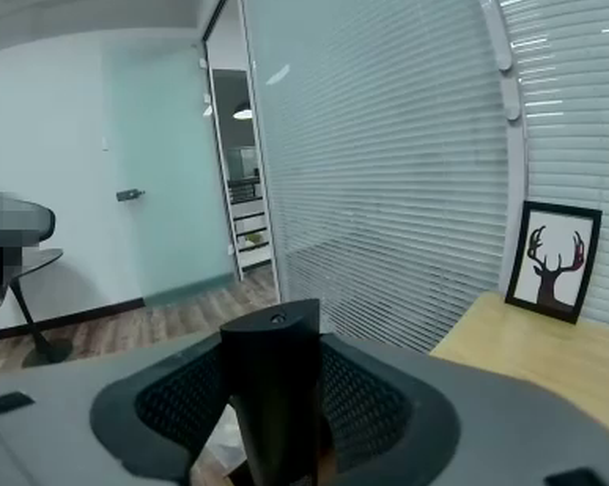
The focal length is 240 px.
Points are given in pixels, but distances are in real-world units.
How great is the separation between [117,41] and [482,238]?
8.926 feet

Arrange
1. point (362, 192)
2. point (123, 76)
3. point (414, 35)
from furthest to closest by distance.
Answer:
point (123, 76), point (362, 192), point (414, 35)

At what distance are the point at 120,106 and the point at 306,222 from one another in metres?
1.86

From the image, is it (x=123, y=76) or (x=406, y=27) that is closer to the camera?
(x=406, y=27)

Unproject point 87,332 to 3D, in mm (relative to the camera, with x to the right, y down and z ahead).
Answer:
(-1821, 825, 1514)

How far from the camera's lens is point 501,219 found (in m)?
0.45

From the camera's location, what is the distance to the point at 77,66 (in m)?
1.13

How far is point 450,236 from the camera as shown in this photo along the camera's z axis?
1.851 feet

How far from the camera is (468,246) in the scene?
532mm

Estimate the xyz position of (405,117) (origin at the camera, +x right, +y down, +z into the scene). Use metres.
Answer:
(0.273, -0.325, 0.557)

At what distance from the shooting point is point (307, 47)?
0.73m

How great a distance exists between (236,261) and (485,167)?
2.22m

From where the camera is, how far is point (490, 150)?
0.42 m

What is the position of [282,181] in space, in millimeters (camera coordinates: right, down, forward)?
(-109, -309, 1162)

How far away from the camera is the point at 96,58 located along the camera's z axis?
3.910 ft

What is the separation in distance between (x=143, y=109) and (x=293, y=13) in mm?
1564

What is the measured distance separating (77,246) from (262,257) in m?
1.88

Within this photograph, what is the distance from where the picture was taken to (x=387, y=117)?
59.9cm

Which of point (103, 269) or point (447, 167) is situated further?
point (103, 269)

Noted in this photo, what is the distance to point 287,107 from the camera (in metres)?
0.95

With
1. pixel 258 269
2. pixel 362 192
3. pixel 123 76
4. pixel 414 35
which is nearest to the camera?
pixel 414 35

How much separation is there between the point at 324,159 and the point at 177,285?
6.169 ft

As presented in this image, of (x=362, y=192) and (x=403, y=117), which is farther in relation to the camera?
(x=362, y=192)
